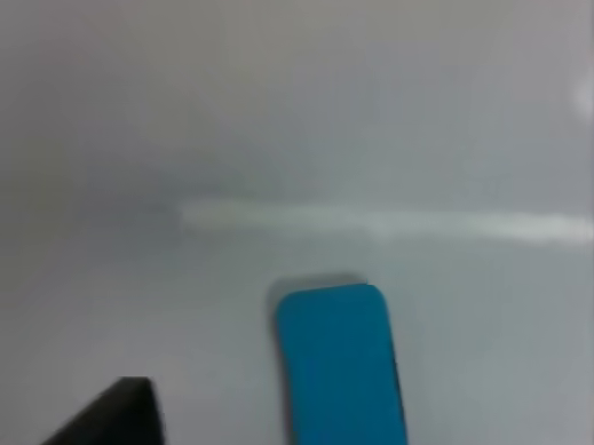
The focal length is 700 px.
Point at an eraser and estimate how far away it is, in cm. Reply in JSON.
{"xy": [343, 410], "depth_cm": 31.1}
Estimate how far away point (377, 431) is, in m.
0.311
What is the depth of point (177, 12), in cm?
34.9
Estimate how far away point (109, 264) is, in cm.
32.8
